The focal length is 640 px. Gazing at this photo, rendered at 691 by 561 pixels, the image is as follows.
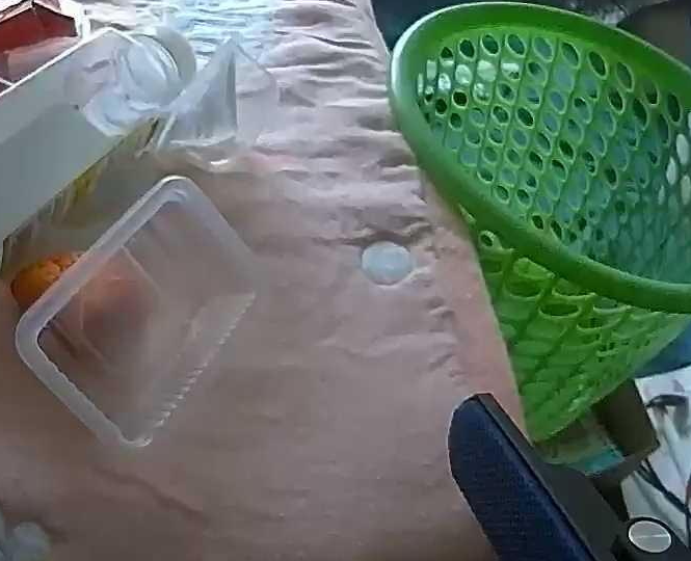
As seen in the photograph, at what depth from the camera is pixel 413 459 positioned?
210 millimetres

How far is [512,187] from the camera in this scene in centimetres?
54.3

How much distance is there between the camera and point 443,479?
207 millimetres

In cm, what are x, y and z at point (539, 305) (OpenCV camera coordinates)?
(10.1, 1.4, 32.0)

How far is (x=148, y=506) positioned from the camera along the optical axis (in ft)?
0.615

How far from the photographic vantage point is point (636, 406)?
1.593ft

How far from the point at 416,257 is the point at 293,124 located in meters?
0.104

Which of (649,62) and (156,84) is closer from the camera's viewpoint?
(156,84)

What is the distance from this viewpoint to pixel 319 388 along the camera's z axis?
226 millimetres

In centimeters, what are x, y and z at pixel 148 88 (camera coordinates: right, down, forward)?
(-9.0, -8.9, 27.8)

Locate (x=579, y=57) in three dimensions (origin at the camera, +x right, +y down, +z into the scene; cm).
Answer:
(18.9, -16.4, 45.4)

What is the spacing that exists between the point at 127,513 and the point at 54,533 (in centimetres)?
2.4

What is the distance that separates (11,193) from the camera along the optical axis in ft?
0.732

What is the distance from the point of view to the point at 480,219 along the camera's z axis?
291 mm

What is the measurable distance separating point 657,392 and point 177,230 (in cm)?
54.1

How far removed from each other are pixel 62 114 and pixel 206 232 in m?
0.081

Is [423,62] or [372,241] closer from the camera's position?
[372,241]

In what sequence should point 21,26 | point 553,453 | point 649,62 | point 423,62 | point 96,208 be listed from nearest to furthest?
point 96,208
point 21,26
point 423,62
point 649,62
point 553,453

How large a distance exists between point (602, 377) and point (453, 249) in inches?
6.77

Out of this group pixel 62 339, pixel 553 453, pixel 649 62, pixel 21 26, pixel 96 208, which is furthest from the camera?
pixel 553 453

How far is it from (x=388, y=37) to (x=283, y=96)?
0.775 meters

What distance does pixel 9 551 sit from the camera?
0.170 meters

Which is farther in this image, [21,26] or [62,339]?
[21,26]
